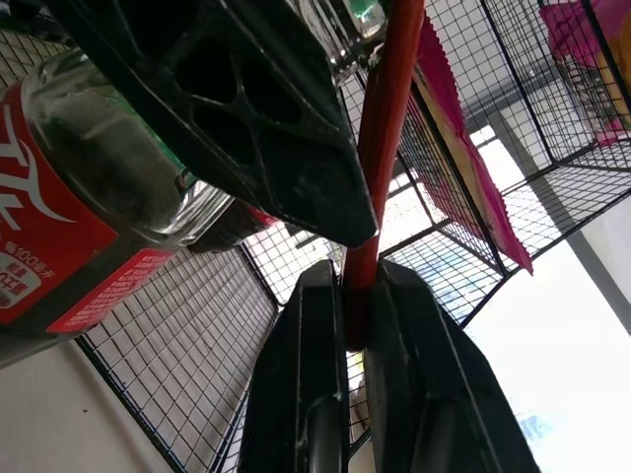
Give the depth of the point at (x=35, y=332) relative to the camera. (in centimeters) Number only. 9.9
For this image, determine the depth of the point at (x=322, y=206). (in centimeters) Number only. 6.4
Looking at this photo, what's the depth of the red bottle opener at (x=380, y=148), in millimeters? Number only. 76
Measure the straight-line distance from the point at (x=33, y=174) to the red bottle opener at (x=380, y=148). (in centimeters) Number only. 7.4
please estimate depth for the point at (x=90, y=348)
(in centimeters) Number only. 17.7
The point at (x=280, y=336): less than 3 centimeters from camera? No.
